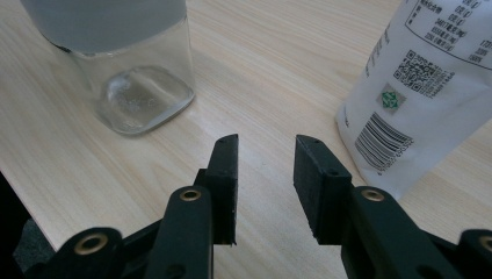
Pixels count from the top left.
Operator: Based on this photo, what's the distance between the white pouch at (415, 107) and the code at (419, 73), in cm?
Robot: Estimated: 1.7 centimeters.
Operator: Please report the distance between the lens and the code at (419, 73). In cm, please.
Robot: About 11.2 centimeters.
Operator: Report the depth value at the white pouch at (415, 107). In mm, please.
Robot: Somewhere near 121 millimeters.
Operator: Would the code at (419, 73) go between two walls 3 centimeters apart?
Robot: Yep
